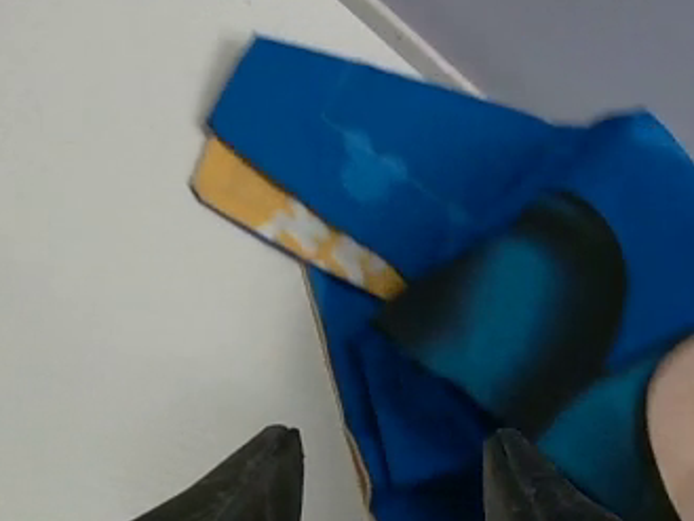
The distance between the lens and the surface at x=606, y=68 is 19.7 in.
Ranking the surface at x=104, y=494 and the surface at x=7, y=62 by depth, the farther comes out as the surface at x=7, y=62.
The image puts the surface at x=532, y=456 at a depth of 4.9 in.
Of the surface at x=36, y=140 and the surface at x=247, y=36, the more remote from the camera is the surface at x=247, y=36.
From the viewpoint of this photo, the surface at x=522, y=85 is 20.8 in away.
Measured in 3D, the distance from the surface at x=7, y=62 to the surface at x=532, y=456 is 11.7 in.
